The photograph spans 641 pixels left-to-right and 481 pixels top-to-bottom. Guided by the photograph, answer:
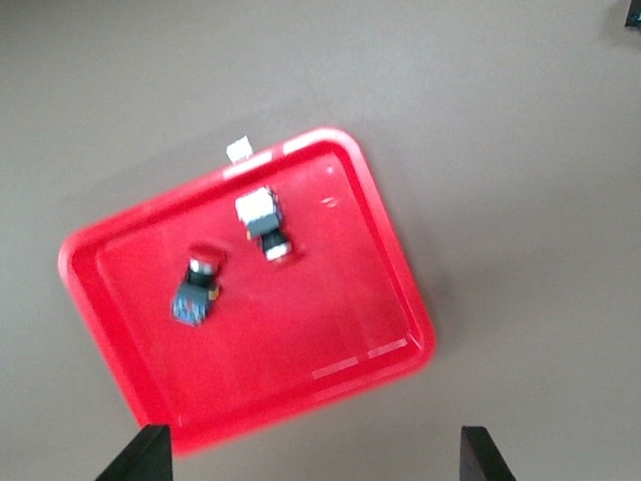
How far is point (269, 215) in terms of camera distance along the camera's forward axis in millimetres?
481

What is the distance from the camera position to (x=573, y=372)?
1.664ft

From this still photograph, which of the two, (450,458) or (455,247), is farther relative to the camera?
(450,458)

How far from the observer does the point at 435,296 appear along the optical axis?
50.9cm

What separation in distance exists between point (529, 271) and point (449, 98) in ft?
0.638

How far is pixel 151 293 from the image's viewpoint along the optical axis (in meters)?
0.536

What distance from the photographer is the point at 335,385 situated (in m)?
0.511

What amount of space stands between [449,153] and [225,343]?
310mm

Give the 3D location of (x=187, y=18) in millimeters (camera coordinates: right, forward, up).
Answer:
(-129, 488, 217)

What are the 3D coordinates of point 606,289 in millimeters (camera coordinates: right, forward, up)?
(298, 490, -51)

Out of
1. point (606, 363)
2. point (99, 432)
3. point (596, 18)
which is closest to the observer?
point (596, 18)

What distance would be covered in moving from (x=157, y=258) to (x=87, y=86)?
18.6 cm

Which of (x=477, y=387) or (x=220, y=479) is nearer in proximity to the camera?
(x=477, y=387)

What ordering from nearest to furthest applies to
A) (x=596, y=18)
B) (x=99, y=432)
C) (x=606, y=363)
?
(x=596, y=18) < (x=606, y=363) < (x=99, y=432)

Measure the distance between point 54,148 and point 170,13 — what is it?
18.3cm

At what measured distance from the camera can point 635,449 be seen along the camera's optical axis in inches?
20.23

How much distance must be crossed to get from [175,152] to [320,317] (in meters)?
0.227

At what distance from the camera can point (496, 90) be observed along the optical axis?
0.470 meters

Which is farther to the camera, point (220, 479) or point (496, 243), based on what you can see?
point (220, 479)

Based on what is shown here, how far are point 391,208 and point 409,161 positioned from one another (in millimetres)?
50

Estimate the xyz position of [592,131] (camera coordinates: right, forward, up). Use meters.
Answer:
(0.267, 0.467, 0.108)

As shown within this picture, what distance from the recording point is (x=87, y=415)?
569 millimetres

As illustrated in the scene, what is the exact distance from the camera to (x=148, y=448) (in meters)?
0.135
